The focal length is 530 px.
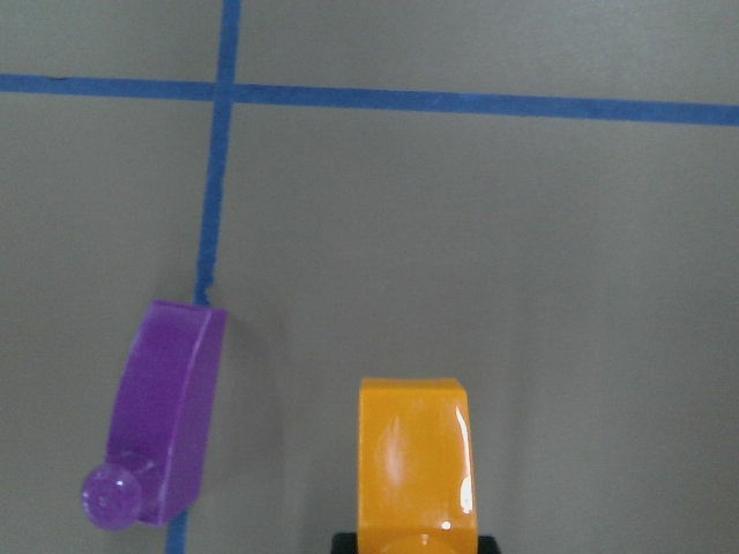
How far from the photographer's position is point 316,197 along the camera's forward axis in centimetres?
26.4

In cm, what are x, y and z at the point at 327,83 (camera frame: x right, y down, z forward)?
(-2.2, -9.6, 26.7)

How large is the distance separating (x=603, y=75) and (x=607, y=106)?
0.050 ft

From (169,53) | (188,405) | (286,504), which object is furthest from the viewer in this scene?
(169,53)

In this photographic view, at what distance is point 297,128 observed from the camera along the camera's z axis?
0.877ft

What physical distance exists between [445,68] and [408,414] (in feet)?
0.590

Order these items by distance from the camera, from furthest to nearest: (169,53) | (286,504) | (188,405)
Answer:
(169,53) → (286,504) → (188,405)

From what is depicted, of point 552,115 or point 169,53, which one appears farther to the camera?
point 169,53

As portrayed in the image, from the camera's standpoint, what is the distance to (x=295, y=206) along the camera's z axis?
10.44 inches

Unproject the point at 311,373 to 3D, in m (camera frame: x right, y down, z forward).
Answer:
(-0.029, 0.048, 0.259)

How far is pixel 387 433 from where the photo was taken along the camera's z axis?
0.150 metres

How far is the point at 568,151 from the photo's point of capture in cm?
25.2

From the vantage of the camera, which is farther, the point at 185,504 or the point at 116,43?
the point at 116,43

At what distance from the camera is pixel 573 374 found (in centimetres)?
24.6

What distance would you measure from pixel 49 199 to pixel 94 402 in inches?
4.29

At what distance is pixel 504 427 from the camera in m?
0.248

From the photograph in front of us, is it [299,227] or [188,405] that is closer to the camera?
[188,405]

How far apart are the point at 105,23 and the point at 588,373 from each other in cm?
30.2

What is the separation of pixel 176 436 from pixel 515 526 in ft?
0.515

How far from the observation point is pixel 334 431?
0.839 ft

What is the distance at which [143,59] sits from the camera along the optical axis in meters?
0.279

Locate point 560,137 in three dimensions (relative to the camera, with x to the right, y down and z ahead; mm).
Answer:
(90, -65, 252)

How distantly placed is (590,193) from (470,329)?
0.085m
